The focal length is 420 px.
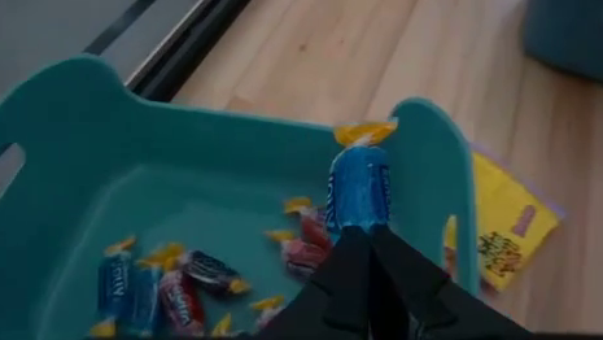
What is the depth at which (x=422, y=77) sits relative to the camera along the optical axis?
0.301m

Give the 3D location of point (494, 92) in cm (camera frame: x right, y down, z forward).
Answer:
(13.7, -5.5, 29.1)

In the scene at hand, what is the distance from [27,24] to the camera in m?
1.662

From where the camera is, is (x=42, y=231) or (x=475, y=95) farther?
(x=475, y=95)

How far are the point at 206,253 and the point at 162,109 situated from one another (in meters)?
0.079

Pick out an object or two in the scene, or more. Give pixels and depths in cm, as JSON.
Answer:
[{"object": "blue wrapped candy", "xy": [359, 188], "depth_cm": 11.4}]

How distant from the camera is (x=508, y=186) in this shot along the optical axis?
0.236m

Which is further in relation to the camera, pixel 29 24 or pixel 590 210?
pixel 29 24

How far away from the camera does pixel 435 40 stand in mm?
322

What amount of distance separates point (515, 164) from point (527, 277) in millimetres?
74

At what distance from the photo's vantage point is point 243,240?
229mm

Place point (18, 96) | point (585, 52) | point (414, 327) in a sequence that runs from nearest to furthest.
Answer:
1. point (414, 327)
2. point (18, 96)
3. point (585, 52)

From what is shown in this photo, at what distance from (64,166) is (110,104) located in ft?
0.128

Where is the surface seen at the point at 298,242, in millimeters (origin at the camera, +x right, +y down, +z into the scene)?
(-1, 37, 217)

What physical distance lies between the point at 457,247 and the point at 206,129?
0.457 feet

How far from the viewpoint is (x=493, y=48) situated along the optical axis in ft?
1.035

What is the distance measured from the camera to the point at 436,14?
1.113ft

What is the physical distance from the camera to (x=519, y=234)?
0.727 feet
